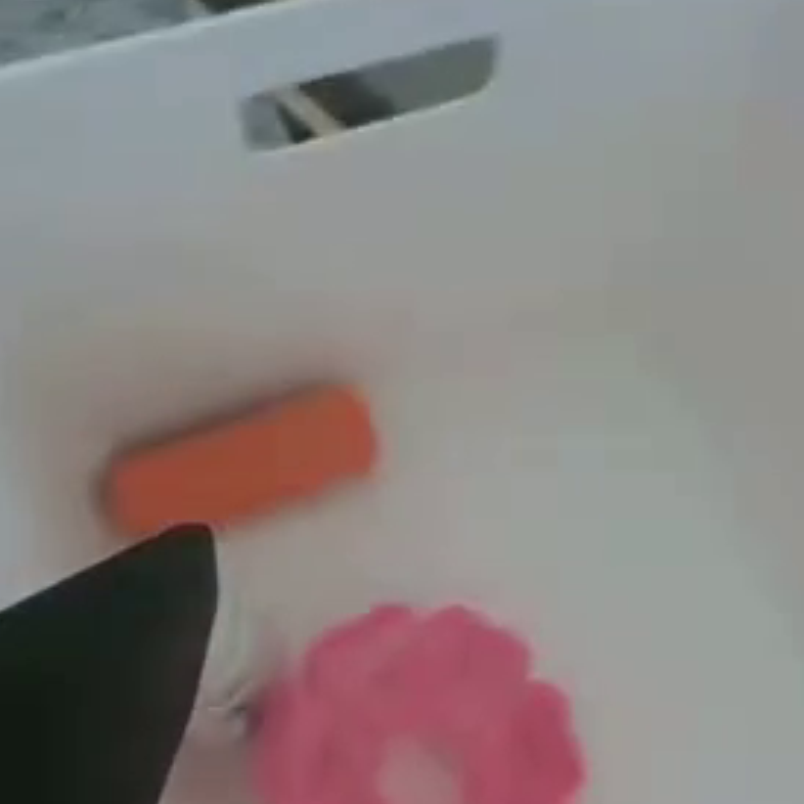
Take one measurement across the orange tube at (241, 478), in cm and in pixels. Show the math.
True size ≈ 4.3 cm
Edge pixels: (220, 415), (255, 518)
Apparent size = √((255 − 220)² + (518 − 415)²) = 109 px
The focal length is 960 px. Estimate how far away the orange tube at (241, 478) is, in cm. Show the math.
Depth = focal length × true size / apparent size = 960 × 4.3 / 109 = 37.9 cm
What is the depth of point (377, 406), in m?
0.409
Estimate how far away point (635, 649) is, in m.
0.384
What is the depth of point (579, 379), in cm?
42.9
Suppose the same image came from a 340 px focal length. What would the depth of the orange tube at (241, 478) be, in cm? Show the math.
Depth = focal length × true size / apparent size = 340 × 4.3 / 109 = 13.4 cm
